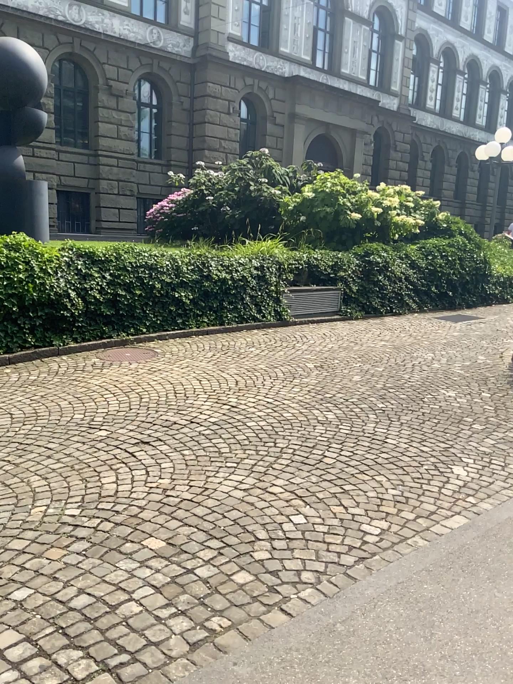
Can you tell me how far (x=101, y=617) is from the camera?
85.7 inches

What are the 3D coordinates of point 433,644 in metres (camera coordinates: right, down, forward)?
(0.66, 1.16, 2.12)

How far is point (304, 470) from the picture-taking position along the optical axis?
381 centimetres

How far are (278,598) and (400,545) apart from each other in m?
0.83

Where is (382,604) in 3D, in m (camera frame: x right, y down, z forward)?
(0.53, 1.12, 2.37)

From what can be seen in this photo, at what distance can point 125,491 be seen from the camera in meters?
3.40

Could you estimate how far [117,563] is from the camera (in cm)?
256

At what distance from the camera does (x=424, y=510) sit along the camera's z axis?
3328mm

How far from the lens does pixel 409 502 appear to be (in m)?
3.41

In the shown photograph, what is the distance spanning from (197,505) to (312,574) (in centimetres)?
87

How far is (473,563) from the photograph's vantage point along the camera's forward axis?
2.74 m

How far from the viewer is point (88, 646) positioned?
2008 millimetres

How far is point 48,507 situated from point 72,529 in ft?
1.16

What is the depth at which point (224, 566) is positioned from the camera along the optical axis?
2.58 m

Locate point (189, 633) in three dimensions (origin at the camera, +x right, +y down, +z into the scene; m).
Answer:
(-0.24, 1.11, 2.11)
